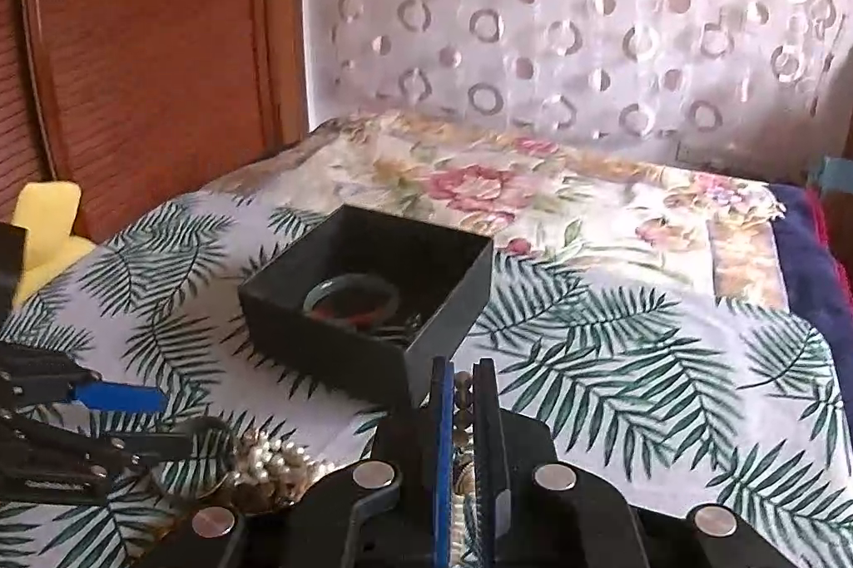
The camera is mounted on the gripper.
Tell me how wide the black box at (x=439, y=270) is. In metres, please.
Best guess: 0.147 m.
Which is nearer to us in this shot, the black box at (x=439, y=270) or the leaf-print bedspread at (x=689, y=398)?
It looks like the leaf-print bedspread is nearer.
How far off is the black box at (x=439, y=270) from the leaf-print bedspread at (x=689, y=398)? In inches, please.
The distance is about 7.8 in.
